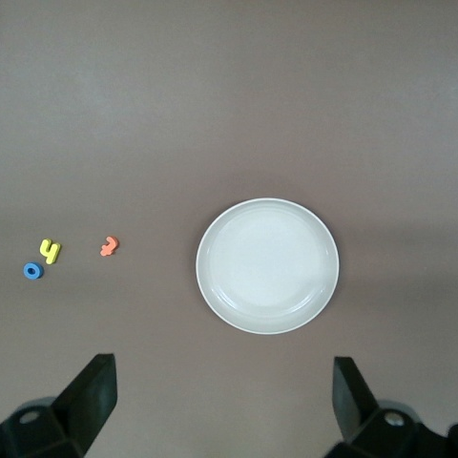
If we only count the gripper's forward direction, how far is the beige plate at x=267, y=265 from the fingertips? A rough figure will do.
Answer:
Approx. 37 centimetres.
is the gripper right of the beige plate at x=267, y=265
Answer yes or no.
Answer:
No.
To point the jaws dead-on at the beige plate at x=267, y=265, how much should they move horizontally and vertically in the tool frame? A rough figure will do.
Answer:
4 centimetres to the right; 3 centimetres down.
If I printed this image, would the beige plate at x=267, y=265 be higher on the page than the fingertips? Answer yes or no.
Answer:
Yes.
